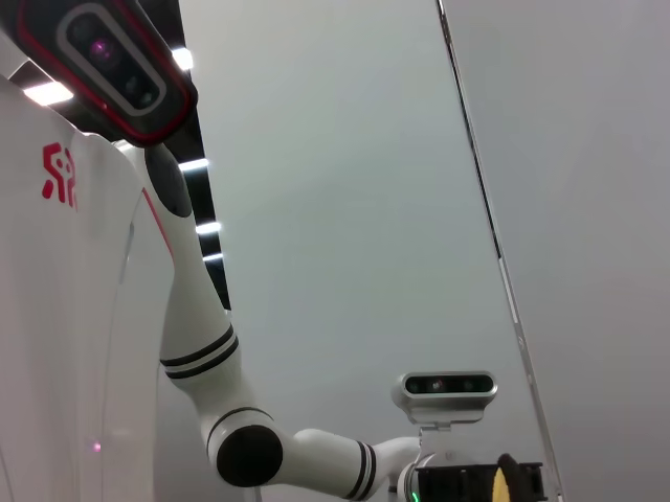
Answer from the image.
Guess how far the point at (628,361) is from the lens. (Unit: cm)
78.0 cm
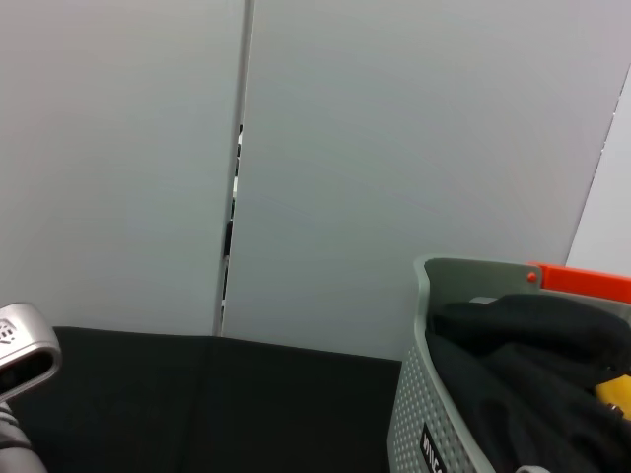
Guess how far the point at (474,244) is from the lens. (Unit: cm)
68.4 cm
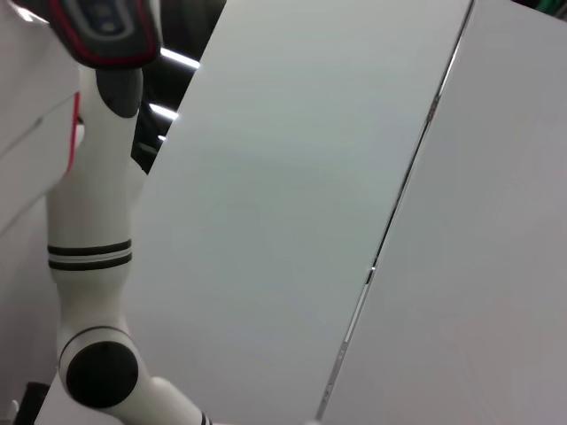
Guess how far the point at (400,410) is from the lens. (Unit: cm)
74.6 cm
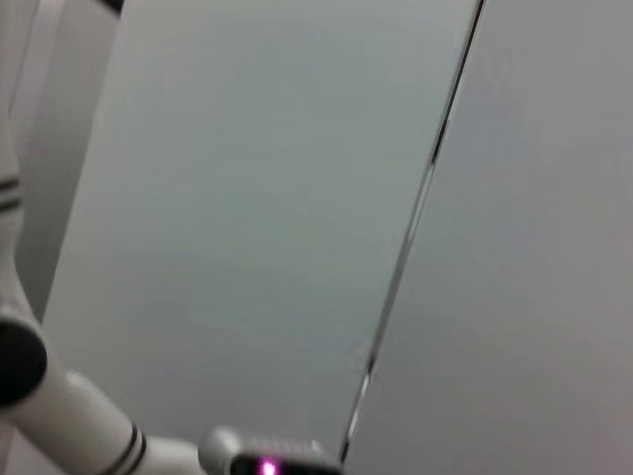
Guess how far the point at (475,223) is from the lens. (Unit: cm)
71.2 cm
